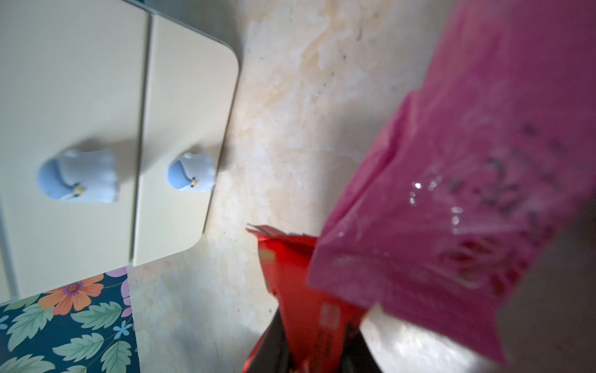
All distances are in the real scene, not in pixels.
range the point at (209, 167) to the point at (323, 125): 8.4 centimeters.
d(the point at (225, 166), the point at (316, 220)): 8.8 centimeters.
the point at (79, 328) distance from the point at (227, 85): 56.9 centimeters.
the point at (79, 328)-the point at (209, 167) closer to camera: The point at (209, 167).
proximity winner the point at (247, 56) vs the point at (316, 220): The point at (316, 220).
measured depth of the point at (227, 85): 14.1 centimeters.
